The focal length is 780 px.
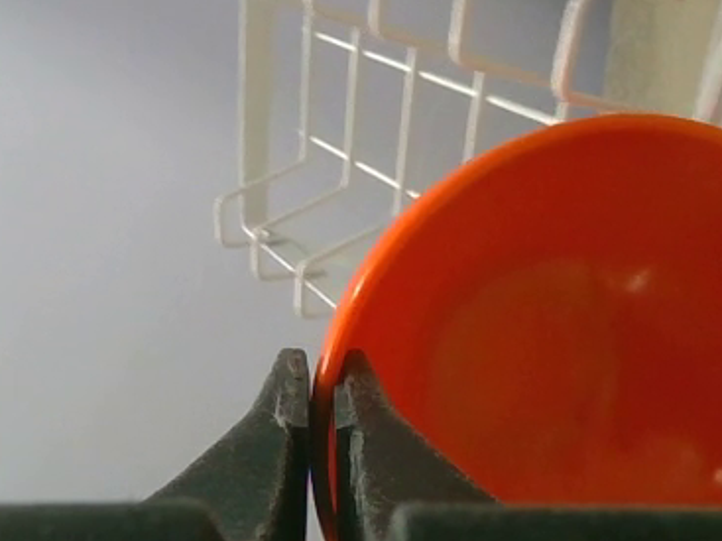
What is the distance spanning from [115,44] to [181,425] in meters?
0.31

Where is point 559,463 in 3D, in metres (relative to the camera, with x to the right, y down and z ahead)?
(0.045, 0.044, 0.176)

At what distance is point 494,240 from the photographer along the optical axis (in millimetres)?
152

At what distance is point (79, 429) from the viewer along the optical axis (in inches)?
24.72

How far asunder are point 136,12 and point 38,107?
111 millimetres

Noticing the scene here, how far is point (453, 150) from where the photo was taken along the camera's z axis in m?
0.60

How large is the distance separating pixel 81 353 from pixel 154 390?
0.224 ft

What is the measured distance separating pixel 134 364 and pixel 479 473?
0.50m

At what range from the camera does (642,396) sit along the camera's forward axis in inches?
6.88

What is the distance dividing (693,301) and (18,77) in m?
0.59

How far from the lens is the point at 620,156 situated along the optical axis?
14.2 centimetres

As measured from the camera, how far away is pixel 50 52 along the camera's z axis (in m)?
0.61

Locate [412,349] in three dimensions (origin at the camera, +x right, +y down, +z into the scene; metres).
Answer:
(0.010, 0.016, 0.156)

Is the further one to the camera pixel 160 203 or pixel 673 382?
pixel 160 203

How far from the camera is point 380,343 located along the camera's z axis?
14.6cm

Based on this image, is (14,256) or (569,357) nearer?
(569,357)

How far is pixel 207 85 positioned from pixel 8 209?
0.638ft

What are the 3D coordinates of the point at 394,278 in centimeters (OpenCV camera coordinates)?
(0.6, 0.1, 13.8)

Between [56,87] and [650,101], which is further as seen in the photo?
[56,87]

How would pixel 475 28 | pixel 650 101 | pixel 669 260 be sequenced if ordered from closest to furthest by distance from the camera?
pixel 669 260, pixel 650 101, pixel 475 28

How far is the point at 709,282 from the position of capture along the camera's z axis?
6.38 inches

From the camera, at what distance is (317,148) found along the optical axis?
1.981ft

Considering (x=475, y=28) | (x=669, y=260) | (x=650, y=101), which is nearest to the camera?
(x=669, y=260)
